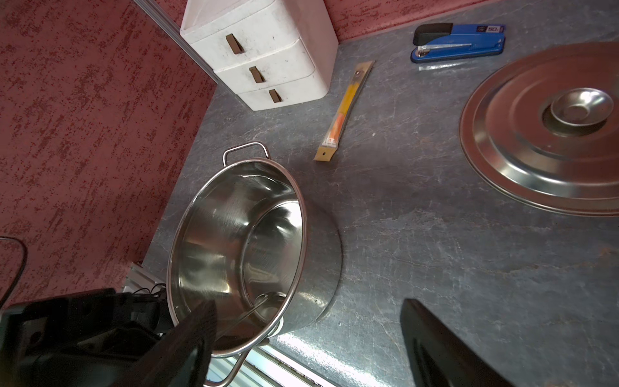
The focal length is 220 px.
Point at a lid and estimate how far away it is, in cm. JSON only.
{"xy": [546, 159], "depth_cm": 30.3}
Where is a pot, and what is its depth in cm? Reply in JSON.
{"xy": [256, 245], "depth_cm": 48.7}
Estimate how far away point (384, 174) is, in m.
0.419
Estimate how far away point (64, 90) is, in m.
0.554
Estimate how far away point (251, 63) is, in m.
0.504
